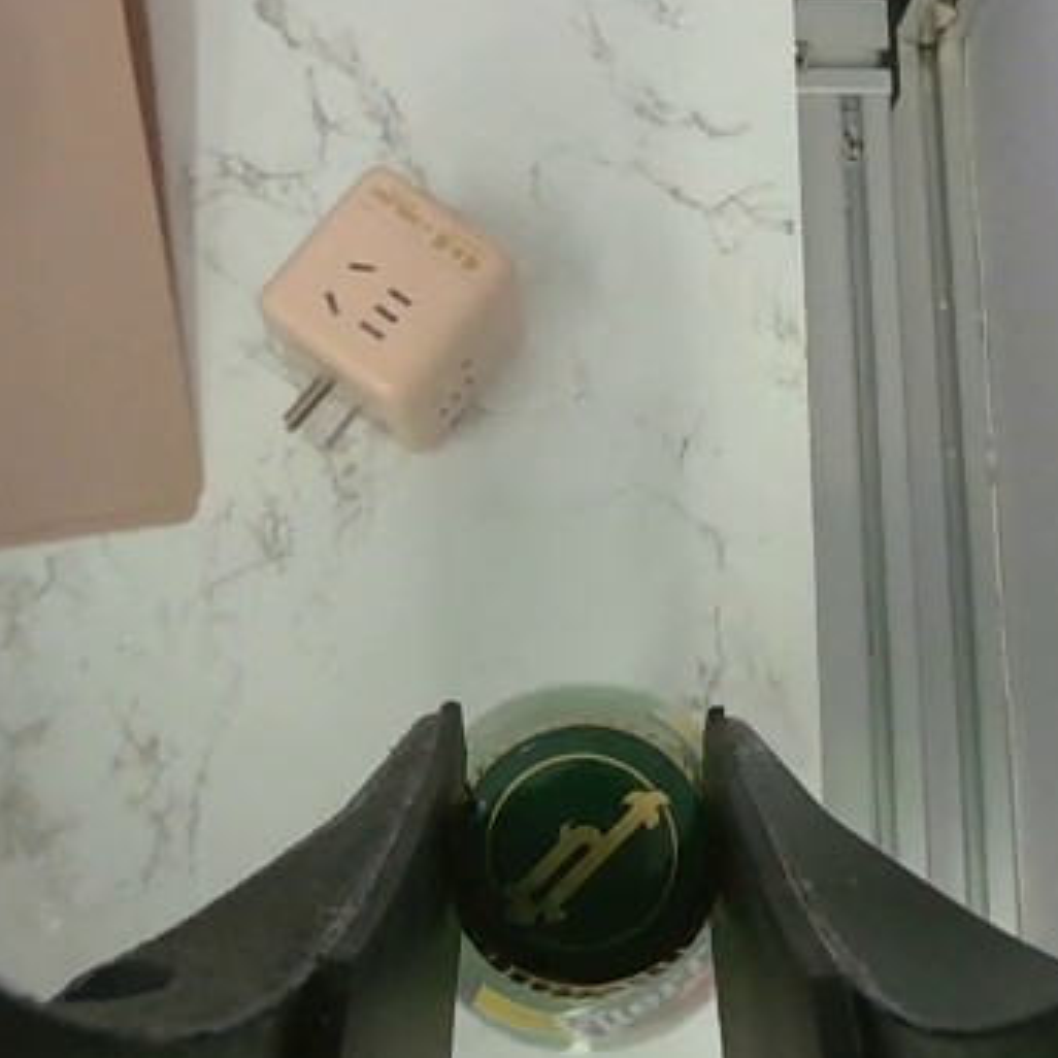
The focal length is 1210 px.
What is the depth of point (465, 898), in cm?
9.0
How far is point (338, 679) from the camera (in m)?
0.384
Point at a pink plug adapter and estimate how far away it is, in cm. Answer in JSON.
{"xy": [394, 304], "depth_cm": 34.5}
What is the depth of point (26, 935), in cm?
36.8
